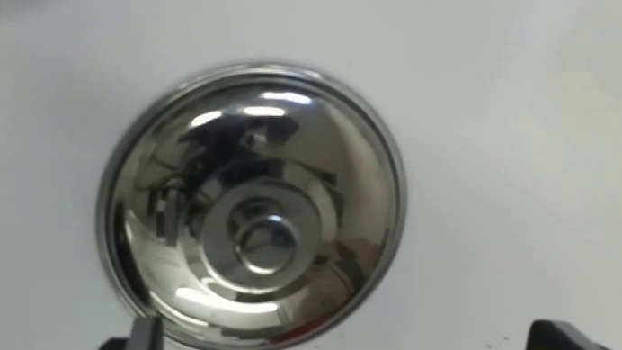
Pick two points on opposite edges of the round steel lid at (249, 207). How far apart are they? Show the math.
Real size ≈ 9.3 cm
Edge pixels: (150, 108), (351, 309)
Apparent size = √((351 − 150)² + (309 − 108)²) = 284 px
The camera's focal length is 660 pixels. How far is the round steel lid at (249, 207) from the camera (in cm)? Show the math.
Depth = focal length × real size ÷ apparent size = 660 × 9.3 ÷ 284 = 21.6 cm
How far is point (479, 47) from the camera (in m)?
0.19
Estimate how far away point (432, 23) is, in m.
0.18
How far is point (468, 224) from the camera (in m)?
0.21
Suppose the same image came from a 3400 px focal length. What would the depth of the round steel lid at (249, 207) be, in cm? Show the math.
Depth = focal length × real size ÷ apparent size = 3400 × 9.3 ÷ 284 = 111.3 cm
